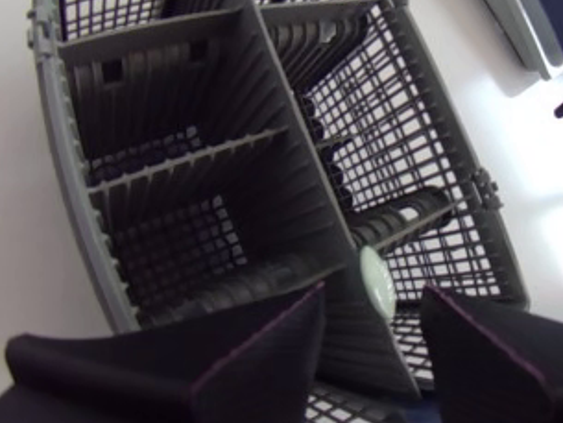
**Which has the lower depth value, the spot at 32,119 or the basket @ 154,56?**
the basket @ 154,56

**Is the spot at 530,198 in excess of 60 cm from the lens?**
no

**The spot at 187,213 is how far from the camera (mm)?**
223 mm

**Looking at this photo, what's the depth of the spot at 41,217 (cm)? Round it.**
20 cm

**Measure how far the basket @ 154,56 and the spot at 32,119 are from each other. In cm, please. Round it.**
11 cm

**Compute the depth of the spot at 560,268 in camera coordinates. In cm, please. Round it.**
35 cm

